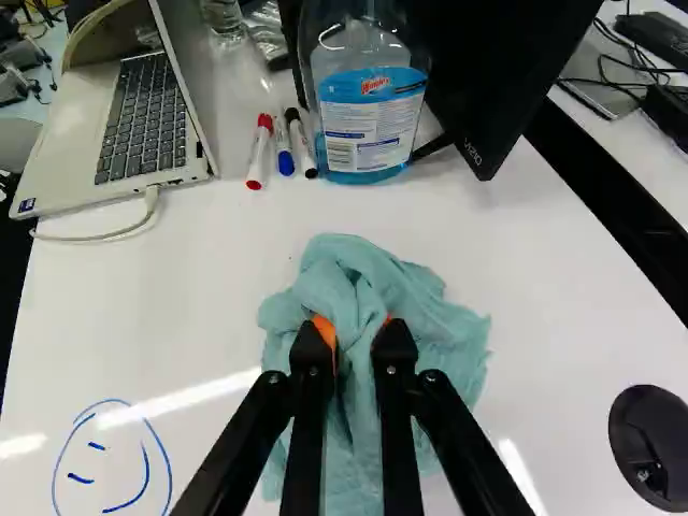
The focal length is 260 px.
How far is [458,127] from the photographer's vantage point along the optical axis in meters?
0.259

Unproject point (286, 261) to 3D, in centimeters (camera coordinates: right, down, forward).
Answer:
(-6.7, -0.6, 25.8)

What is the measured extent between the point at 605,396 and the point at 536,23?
0.282 metres

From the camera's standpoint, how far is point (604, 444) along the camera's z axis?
192mm

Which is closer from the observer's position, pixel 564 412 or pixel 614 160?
pixel 564 412

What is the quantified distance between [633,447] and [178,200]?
47.9 cm

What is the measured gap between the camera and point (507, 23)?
17.6cm

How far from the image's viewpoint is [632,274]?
25.5 cm

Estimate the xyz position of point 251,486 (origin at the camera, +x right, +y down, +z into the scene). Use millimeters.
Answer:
(-40, 85, 99)

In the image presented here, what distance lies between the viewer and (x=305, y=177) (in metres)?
0.307

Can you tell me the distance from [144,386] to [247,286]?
0.112 metres

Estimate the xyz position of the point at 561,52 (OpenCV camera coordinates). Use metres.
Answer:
(0.129, -0.134, 0.154)

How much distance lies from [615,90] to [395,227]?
0.427 meters

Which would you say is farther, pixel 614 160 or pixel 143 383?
pixel 614 160

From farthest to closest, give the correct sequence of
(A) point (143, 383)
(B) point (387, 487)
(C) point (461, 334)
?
(A) point (143, 383) → (C) point (461, 334) → (B) point (387, 487)

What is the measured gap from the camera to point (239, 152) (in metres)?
0.326

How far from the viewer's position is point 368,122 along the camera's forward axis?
9.09 inches

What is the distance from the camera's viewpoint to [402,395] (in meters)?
0.115

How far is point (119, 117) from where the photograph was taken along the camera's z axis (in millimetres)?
337

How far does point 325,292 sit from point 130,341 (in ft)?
0.679

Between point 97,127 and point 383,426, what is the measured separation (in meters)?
0.484

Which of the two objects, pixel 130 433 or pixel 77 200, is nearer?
pixel 130 433

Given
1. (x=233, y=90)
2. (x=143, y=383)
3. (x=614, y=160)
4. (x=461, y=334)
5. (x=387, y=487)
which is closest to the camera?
(x=387, y=487)
